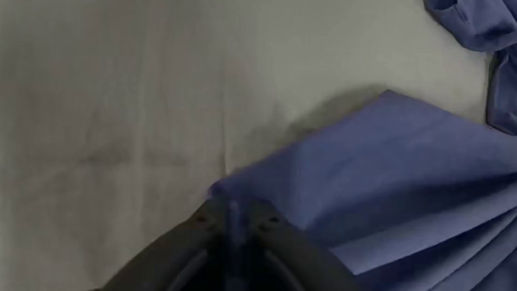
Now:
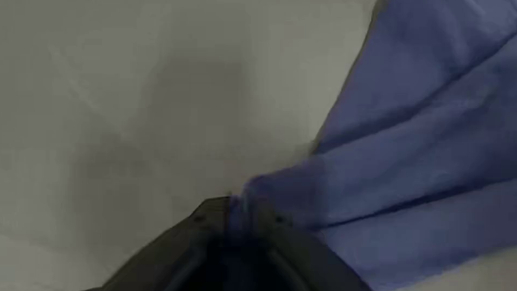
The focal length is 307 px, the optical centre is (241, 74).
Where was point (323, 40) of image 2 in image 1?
hidden
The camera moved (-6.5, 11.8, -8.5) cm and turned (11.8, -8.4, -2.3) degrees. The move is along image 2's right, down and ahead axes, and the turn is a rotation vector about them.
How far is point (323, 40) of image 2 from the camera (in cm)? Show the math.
In image 1: hidden, so can't triangulate
Depth by eye ≈ 17.9 cm
